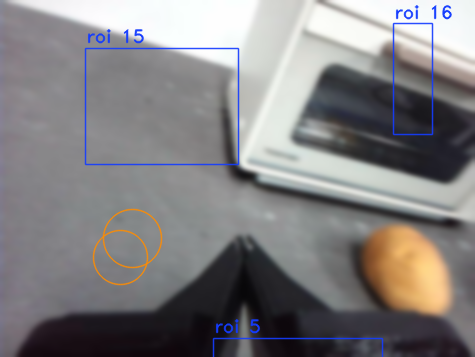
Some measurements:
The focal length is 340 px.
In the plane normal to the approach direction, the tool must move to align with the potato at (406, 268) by 0.138 metres to the right and 0.102 metres down.
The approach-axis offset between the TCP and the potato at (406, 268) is 0.139 metres.
